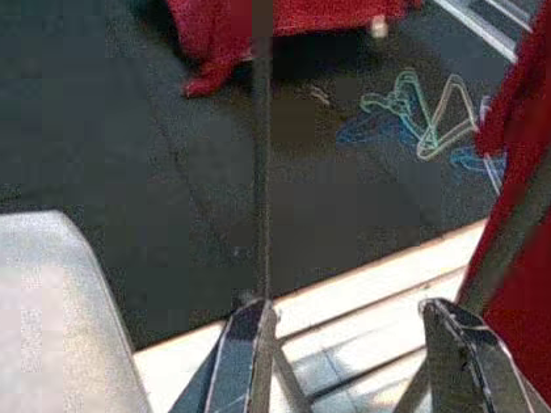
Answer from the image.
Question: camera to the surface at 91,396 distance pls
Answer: 51.7 centimetres

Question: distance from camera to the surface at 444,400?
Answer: 8.9 centimetres

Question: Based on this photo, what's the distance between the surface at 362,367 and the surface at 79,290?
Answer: 52.6 centimetres

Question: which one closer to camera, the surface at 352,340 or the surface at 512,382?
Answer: The surface at 512,382

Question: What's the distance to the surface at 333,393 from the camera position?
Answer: 88.0 centimetres

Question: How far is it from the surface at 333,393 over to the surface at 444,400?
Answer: 84.5 centimetres

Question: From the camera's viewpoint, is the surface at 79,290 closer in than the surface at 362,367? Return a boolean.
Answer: True

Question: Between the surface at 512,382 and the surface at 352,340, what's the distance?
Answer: 92.6 centimetres

